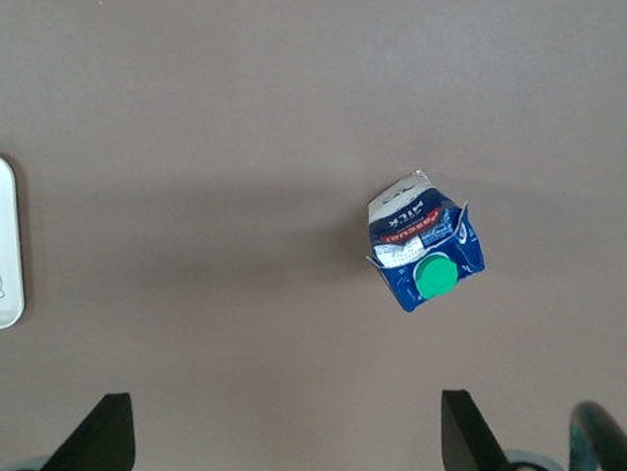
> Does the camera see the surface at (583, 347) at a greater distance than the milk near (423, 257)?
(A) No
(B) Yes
B
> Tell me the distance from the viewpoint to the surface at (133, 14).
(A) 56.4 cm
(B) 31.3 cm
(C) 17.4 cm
A
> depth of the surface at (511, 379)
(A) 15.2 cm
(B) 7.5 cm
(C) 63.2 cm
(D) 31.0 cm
C
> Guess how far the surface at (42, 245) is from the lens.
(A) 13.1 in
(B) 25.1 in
B
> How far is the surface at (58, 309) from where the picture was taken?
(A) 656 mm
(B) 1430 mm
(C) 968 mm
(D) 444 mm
A
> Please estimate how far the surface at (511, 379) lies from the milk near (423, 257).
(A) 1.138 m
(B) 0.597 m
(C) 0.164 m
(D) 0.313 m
D
